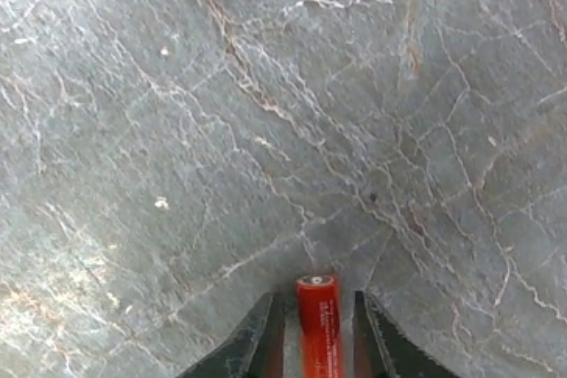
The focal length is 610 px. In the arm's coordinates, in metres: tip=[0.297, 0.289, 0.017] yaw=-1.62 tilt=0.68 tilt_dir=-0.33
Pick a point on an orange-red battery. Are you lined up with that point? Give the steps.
Orange-red battery: at (319, 353)
Spot straight below the gripper: (314, 305)
Offset right in the picture ≈ 0.001 m
Offset up in the picture ≈ -0.011 m
Picture right, in the arm's axes = (cos(yaw), sin(yaw)) = (cos(-1.62), sin(-1.62)) = (-0.049, -0.999)
Picture up, in the arm's axes = (-sin(yaw), cos(yaw)) = (0.999, -0.049)
Move = offset right * picture right + offset up * picture up = 0.001 * (-0.049, -0.999) + (-0.011) * (0.999, -0.049) = (-0.011, 0.000) m
Target = tip + move = (0.297, 0.289) + (-0.011, 0.000) = (0.286, 0.289) m
Distance to move = sqrt((-0.011)^2 + 0.000^2) = 0.011 m
Lined up (within 0.02 m)? 0.011 < 0.02, so yes
